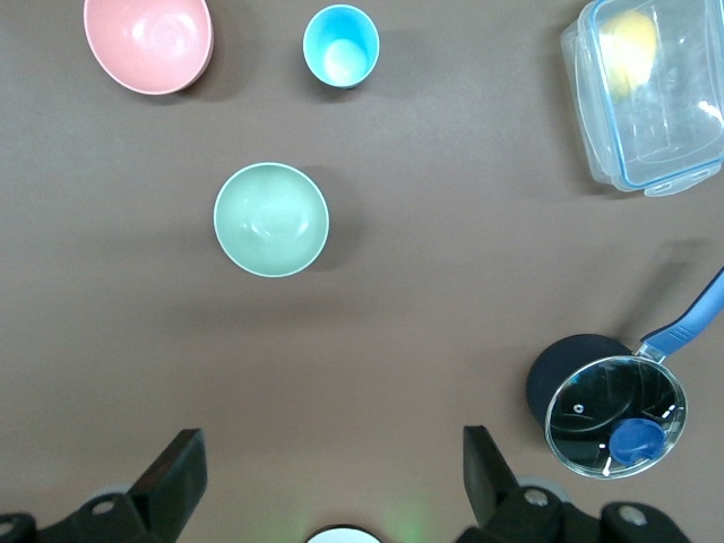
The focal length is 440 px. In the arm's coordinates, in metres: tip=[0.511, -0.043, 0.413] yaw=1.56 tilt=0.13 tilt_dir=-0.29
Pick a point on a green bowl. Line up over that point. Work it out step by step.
Green bowl: at (273, 218)
Going straight down, the gripper lands at: (364, 242)
Offset right in the image ≈ -0.113 m
Offset up in the image ≈ 0.034 m
Image right, in the arm's axes = (cos(yaw), sin(yaw)) = (cos(1.56), sin(1.56)) = (0.011, 1.000)
Image up, in the arm's axes = (-sin(yaw), cos(yaw)) = (-1.000, 0.011)
Move = offset right × image right + offset up × image up = -0.113 × (0.011, 1.000) + 0.034 × (-1.000, 0.011) = (-0.035, -0.113) m
Goal = tip + move = (0.511, -0.043) + (-0.035, -0.113) = (0.476, -0.156) m
Distance to move = √((-0.035)² + (-0.113)²) = 0.118 m
Already lined up (within 0.02 m)? 0.118 ≥ 0.02, so no
